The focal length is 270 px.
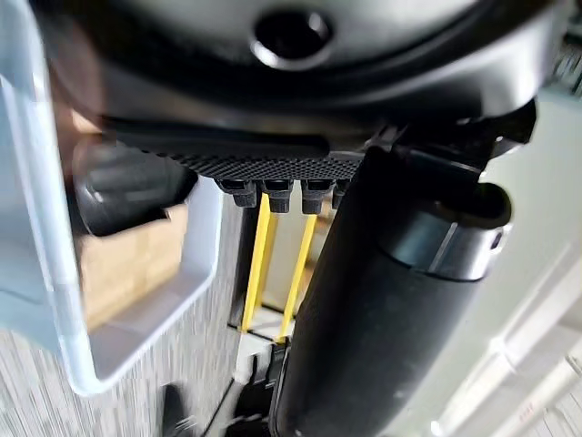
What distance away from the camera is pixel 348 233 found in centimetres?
6.1

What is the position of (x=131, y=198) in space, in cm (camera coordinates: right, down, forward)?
(-29.0, -5.2, 46.4)

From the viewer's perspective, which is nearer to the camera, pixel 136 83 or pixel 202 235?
pixel 136 83

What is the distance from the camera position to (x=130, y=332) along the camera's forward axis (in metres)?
0.52

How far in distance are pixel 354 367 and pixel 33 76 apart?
13.65 inches

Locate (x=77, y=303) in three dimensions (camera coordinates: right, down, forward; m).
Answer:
(-0.287, 0.093, 0.349)

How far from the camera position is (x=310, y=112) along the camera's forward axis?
0.05m

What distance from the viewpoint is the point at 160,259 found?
629mm

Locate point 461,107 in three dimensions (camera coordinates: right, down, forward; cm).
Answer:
(2.6, -2.0, 4.6)

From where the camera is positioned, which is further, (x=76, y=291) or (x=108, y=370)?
(x=108, y=370)

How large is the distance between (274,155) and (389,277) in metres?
0.04

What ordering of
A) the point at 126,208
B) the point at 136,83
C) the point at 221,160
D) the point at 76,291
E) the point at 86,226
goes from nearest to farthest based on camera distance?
the point at 136,83 → the point at 221,160 → the point at 76,291 → the point at 86,226 → the point at 126,208

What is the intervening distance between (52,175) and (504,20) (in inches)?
14.72

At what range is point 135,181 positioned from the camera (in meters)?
0.46

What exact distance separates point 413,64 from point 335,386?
0.07 meters

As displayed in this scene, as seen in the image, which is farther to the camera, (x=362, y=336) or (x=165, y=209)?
(x=165, y=209)

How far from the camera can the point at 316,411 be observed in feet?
0.27

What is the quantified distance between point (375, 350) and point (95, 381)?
1.714 ft

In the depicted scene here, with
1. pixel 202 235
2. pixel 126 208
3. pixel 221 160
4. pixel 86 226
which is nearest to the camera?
pixel 221 160

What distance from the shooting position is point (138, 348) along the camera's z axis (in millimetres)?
503

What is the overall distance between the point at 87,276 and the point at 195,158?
0.50m

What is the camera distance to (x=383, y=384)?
7.0cm

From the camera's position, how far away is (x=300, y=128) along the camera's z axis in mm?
53
